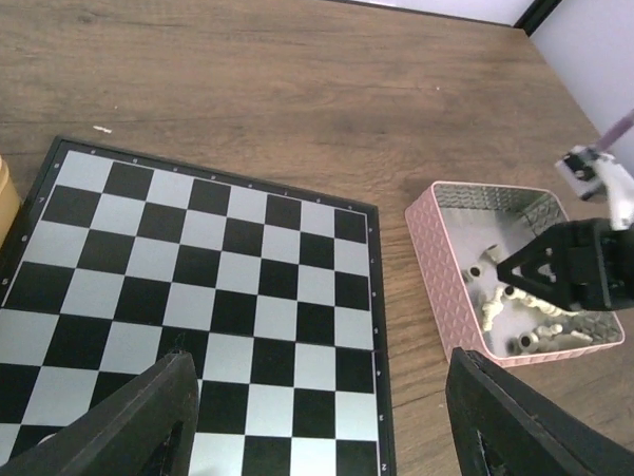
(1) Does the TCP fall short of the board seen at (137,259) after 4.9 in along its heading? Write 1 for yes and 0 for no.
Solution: 1
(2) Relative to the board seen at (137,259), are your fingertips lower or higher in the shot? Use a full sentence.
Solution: In the shot, the fingertips appear lower than the board seen at (137,259).
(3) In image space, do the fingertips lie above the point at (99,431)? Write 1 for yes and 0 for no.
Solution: 1.
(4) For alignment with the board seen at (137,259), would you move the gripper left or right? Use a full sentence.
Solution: Measured against the claw, the board seen at (137,259) lies left.
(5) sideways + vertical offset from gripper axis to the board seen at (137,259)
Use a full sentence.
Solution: In the tool frame, pointing the fingers straight at the board seen at (137,259) calls for a shift of 5.2 in to the left and 2.9 in down.
